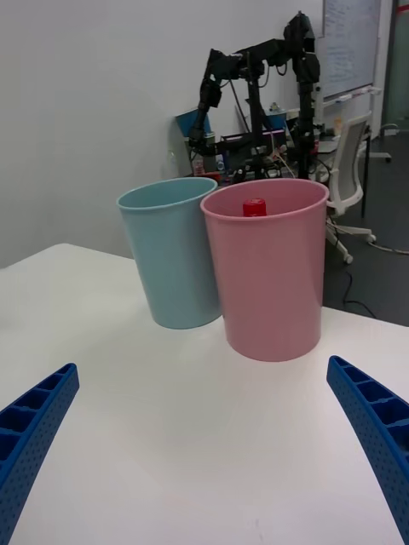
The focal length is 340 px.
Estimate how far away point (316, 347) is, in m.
0.490
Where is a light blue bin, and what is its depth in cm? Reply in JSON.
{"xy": [166, 233], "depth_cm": 48.9}
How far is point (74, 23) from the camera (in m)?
1.467
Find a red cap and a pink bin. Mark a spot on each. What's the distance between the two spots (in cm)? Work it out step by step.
Red cap: at (251, 207), depth ≈ 44.6 cm
Pink bin: at (270, 283), depth ≈ 41.1 cm
Difference in the image plane ≈ 10.2 cm
Depth difference = 44.6 − 41.1 = 3.5 cm
Total distance = √(difference in the image plane² + depth difference²) = √(10.2² + 3.5²) = 10.8 cm
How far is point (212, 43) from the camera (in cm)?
217.0
